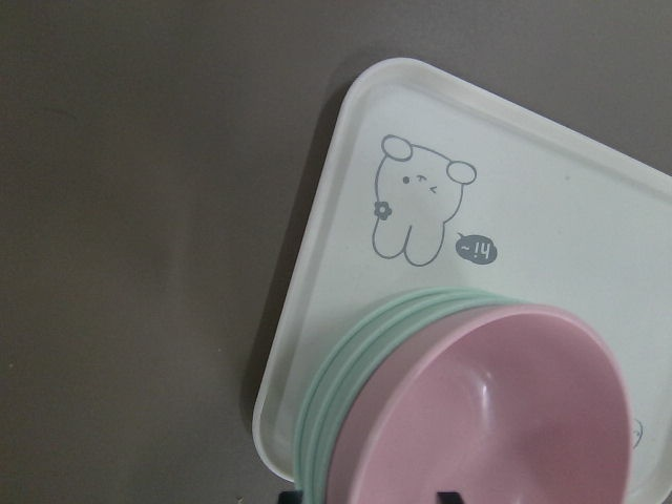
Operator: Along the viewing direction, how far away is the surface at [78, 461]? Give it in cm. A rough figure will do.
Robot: Around 22 centimeters.
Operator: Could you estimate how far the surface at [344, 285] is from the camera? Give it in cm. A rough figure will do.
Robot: About 26 centimeters.
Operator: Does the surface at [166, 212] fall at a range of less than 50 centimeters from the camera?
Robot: yes
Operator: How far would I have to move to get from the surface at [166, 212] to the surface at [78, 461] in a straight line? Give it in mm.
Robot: Around 122 millimeters, point to point.
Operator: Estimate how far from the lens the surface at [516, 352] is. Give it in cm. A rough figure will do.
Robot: I'd say 24 centimeters.
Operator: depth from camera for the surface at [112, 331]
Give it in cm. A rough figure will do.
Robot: The depth is 22 centimeters.
